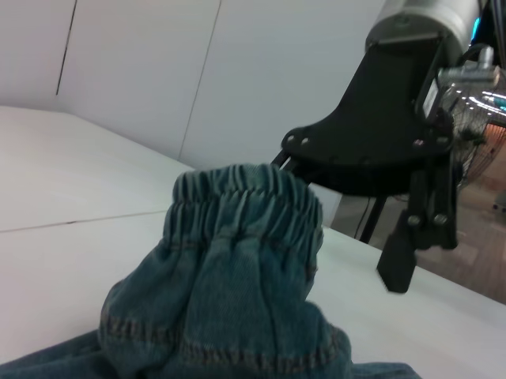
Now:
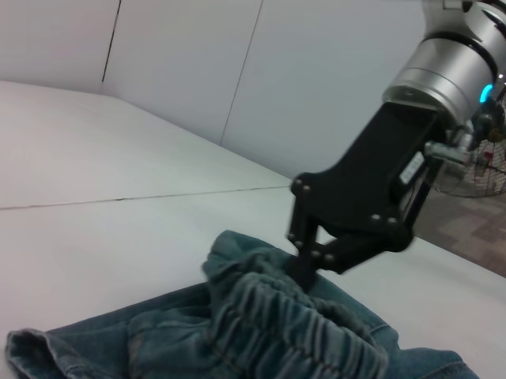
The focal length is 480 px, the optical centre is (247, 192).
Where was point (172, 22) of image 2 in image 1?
[127, 35]
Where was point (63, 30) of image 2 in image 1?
[13, 44]
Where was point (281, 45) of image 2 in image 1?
[238, 59]
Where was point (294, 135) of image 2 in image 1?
[252, 148]
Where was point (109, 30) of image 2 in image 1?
[62, 43]
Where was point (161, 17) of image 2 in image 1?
[116, 31]
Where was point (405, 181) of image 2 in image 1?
moved
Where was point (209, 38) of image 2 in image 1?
[165, 51]
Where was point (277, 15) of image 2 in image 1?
[232, 29]
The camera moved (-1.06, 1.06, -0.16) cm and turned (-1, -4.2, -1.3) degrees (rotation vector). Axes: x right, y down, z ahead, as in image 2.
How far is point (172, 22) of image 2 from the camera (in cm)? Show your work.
In image 1: (127, 35)
Lens distortion: small
With the camera's turn undone = (127, 35) rotated by (1, 4.2, 1.3) degrees = (167, 26)
Parallax in x = 167 - 172 = -5 px, too small to triangulate
Estimated depth ≈ 116.7 cm
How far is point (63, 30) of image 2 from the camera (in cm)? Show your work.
In image 1: (13, 44)
Lens distortion: small
With the camera's turn undone = (13, 44) rotated by (1, 4.2, 1.3) degrees = (57, 35)
Parallax in x = 57 - 63 = -6 px, too small to triangulate
Estimated depth ≈ 111.2 cm
